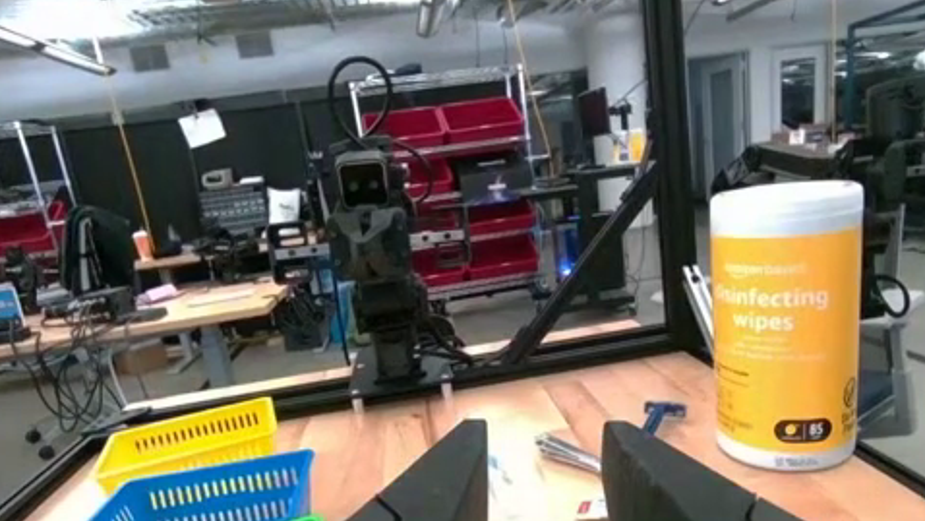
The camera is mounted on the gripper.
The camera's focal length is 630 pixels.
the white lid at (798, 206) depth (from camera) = 16.2 inches
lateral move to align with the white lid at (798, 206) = Right: 7.5 inches
